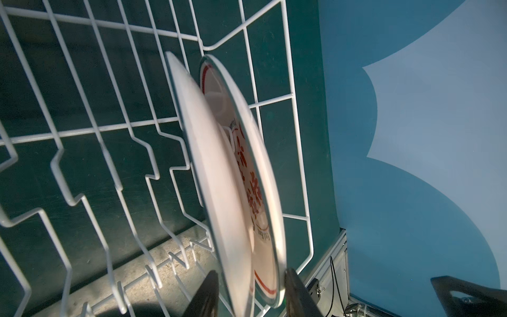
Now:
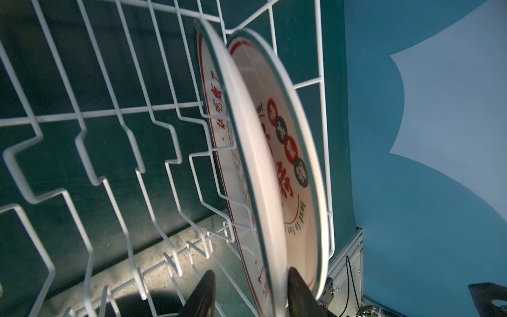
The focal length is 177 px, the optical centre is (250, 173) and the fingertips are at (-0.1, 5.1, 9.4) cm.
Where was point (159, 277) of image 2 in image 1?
[142, 289]
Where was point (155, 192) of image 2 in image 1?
[136, 206]
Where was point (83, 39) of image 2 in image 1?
[60, 60]
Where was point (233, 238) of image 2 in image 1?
[213, 247]
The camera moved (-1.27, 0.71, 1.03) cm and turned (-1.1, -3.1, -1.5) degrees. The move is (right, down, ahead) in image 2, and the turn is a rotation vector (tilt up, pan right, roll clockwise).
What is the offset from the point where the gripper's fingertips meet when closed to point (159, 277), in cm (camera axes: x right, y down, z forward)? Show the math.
In image 1: (142, 289)
Lens distortion: small
With the camera's turn undone = (142, 289) rotated by (1.1, 3.1, 1.5) degrees = (153, 278)
Shift in x = 153 - 159 = -6 px, too small to triangulate
Estimated depth ≈ 20.6 cm
Right of the camera ≈ -10.5 cm
Down from the camera ≈ 11.2 cm
Offset = (right, down, depth) - fingertips = (-10.5, 11.2, 20.6) - (-0.1, 5.1, 9.4) = (-10.4, 6.1, 11.2) cm
Between the fingers? no
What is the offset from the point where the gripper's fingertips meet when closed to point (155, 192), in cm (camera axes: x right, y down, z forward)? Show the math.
In image 1: (136, 206)
Lens distortion: small
With the camera's turn undone = (136, 206) rotated by (1.1, 3.1, 1.5) degrees = (149, 199)
Shift in y = 199 - 192 = 7 px, too small to triangulate
Estimated depth ≈ 19.3 cm
Right of the camera ≈ -10.4 cm
Down from the camera ≈ 1.9 cm
Offset = (right, down, depth) - fingertips = (-10.4, 1.9, 19.3) - (-0.1, 5.1, 9.4) = (-10.3, -3.2, 9.9) cm
Between the fingers? no
